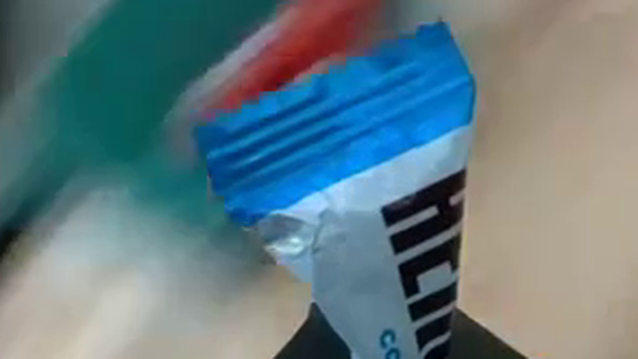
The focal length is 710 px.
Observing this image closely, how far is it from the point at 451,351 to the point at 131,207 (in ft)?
1.120

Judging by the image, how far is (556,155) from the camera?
0.295 meters

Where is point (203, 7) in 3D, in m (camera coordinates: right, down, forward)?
(-0.064, -0.095, 0.395)

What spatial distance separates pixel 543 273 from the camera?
0.271 meters

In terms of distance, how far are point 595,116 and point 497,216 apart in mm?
59

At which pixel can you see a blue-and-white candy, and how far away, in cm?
(366,192), 6.8 cm

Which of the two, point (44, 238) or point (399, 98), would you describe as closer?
point (399, 98)

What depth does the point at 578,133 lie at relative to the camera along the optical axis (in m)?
0.296

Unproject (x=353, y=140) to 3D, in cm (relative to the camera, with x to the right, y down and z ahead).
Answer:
(0.3, -0.4, 6.9)

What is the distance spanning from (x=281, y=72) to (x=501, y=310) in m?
0.165

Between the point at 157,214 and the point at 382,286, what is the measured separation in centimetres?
33.0

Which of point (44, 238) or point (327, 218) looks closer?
point (327, 218)

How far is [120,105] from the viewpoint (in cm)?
38.7

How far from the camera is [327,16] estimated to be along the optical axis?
362 mm

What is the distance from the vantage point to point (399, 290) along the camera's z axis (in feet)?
0.240

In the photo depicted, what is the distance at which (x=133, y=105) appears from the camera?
0.391m

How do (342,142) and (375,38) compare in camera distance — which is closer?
(342,142)

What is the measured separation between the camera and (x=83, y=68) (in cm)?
36.9
